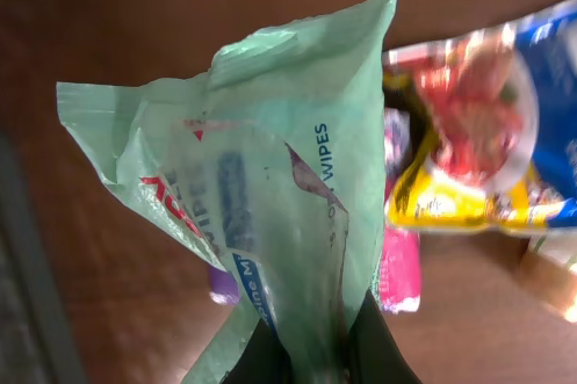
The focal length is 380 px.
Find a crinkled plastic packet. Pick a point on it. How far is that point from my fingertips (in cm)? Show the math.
Where the fingertips would meet: at (321, 309), depth ≈ 9.5 cm
Crinkled plastic packet: at (555, 151), depth ≈ 20.7 cm
Forward = object depth - fingertip depth = 20.7 - 9.5 = 11.2 cm
Right of the fingertips ≈ 12.8 cm
Down from the fingertips ≈ -4.8 cm
Total distance = sqrt(forward^2 + right^2 + down^2) = sqrt(11.2^2 + 12.8^2 + (-4.8)^2) = 17.7 cm
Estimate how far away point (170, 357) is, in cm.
31.8
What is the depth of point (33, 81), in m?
0.301
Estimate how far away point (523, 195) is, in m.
0.207
